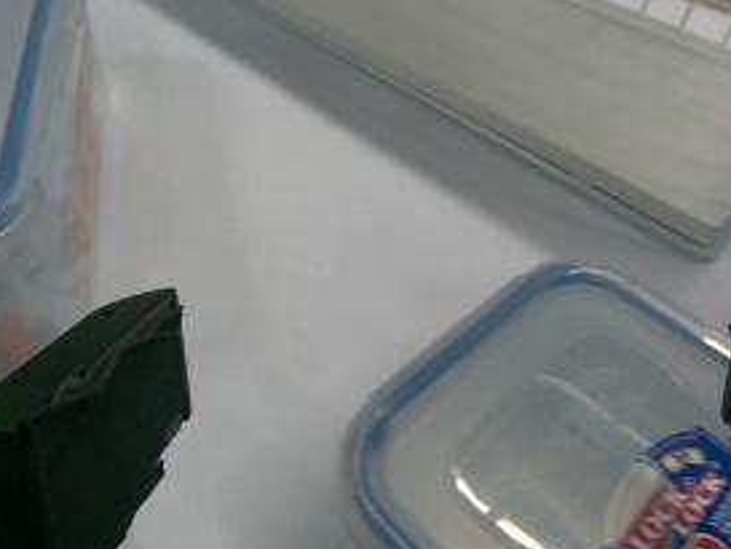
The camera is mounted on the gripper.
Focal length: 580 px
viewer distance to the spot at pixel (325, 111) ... 28 centimetres
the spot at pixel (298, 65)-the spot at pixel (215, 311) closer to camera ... the spot at pixel (215, 311)
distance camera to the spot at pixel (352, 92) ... 29 centimetres
